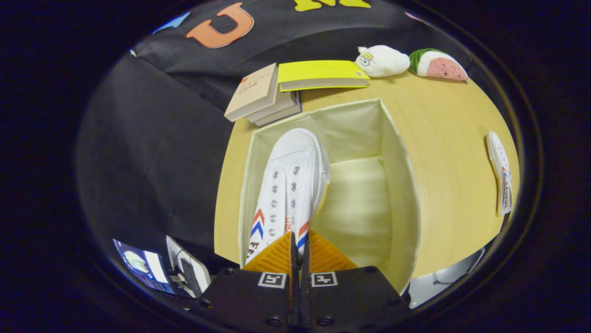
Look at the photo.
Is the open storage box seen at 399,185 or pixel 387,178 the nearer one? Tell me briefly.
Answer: Looks like the open storage box seen at 399,185.
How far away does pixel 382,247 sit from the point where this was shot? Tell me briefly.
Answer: About 20.1 cm.
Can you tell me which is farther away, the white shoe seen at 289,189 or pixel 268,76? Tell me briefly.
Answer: I'd go with pixel 268,76.
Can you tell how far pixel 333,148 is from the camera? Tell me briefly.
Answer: Approximately 25.6 cm.
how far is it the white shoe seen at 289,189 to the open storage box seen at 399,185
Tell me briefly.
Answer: Roughly 13.9 cm in a straight line.
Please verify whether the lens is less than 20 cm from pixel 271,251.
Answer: yes
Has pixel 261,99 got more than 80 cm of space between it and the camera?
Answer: no
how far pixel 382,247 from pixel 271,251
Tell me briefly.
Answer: 22.9 cm or so.
